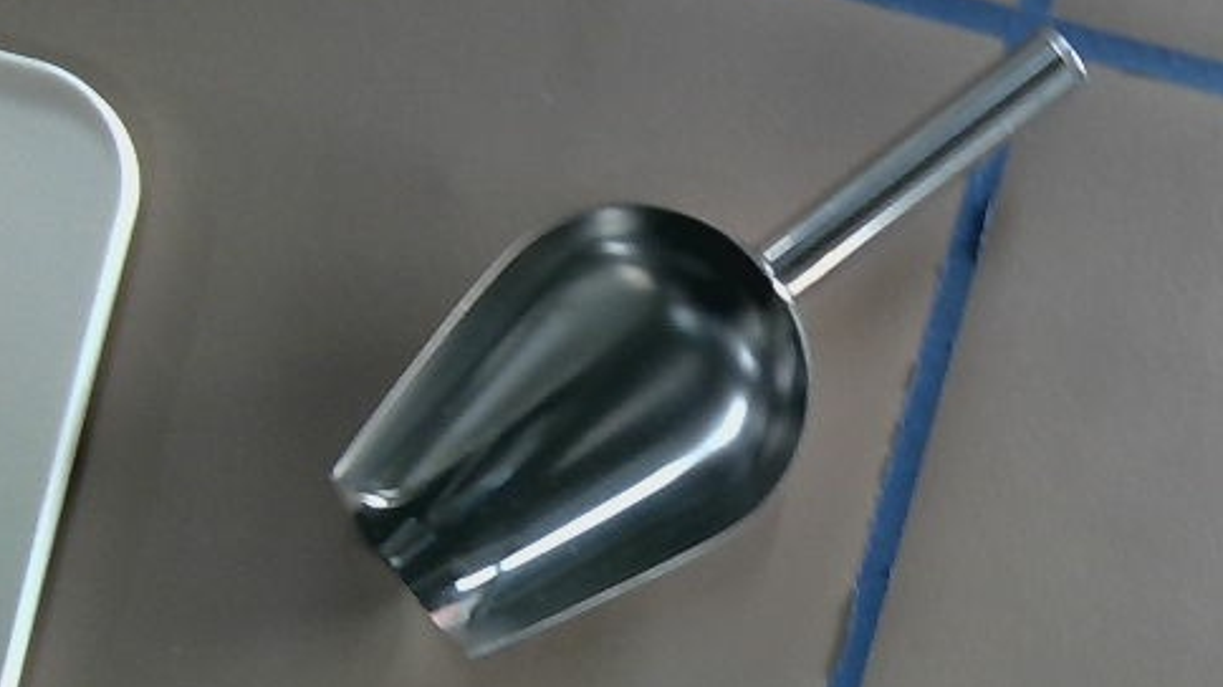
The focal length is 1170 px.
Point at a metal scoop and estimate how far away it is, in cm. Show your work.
Position in the image: (600, 412)
Edges: (397, 572), (1053, 33)
Apparent span = √((1053 - 397)² + (572 - 33)²) = 849 px
Physical span ≈ 23.3 cm
Distance from the camera = focal length · physical span / apparent span = 1170 · 23.3 / 849 = 32.1 cm
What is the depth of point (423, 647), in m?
0.357
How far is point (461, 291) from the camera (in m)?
0.352
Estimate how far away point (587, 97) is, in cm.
34.9
